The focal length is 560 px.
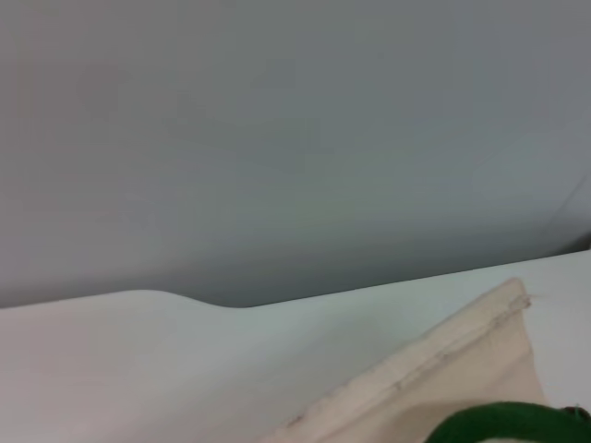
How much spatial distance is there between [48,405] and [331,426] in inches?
5.22

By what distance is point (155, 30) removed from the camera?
0.236m

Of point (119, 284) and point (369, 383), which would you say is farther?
point (119, 284)

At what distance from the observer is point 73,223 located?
0.292 m

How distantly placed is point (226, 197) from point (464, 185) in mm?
177

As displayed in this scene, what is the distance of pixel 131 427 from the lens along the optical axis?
0.846 feet

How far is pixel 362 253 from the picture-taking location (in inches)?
16.04

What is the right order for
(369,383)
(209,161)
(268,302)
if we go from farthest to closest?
(268,302) → (209,161) → (369,383)

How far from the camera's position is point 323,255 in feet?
1.285

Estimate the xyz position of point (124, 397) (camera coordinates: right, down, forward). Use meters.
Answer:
(-0.078, 0.082, 0.269)

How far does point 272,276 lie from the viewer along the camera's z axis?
386 mm

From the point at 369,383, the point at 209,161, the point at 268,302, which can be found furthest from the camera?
the point at 268,302

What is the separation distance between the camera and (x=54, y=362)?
0.276 m

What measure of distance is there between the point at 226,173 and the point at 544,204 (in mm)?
279

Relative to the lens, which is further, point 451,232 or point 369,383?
point 451,232

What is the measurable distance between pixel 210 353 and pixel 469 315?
133mm

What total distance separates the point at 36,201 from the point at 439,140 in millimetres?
233

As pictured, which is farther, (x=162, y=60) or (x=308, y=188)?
(x=308, y=188)

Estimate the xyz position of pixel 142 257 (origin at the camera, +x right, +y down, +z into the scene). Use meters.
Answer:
(-0.085, 0.019, 0.327)

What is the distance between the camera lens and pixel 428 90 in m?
0.318

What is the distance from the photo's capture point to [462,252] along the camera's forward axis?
0.458 meters

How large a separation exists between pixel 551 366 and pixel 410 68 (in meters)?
0.193

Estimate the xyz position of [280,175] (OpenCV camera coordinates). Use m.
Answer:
(-0.005, -0.028, 0.322)
